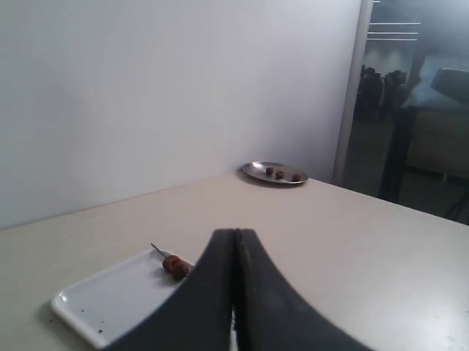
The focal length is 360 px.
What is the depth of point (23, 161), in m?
0.64
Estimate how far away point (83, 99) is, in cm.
69.3
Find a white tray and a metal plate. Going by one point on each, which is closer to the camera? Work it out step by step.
White tray: at (105, 305), depth ~ 47.0 cm
Metal plate: at (254, 168), depth ~ 112.2 cm
Comparison: 47.0 < 112.2
Answer: white tray
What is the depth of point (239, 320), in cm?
9.2
